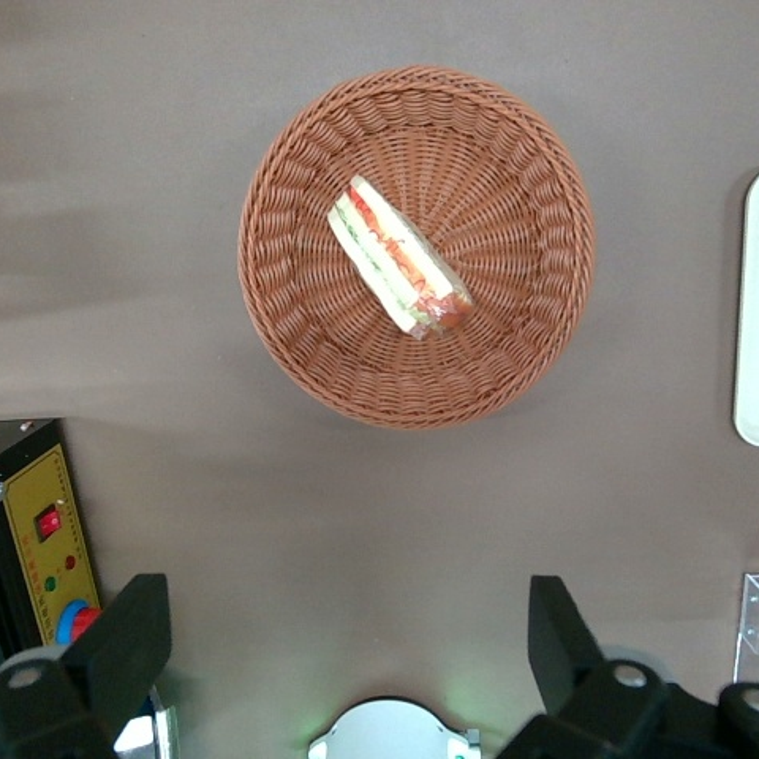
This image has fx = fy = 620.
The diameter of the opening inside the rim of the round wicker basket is 0.272 m.
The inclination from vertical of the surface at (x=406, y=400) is 36 degrees.
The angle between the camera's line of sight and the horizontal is 73 degrees.
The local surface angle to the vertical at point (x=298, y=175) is 30 degrees.
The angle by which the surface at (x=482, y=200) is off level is 5 degrees.
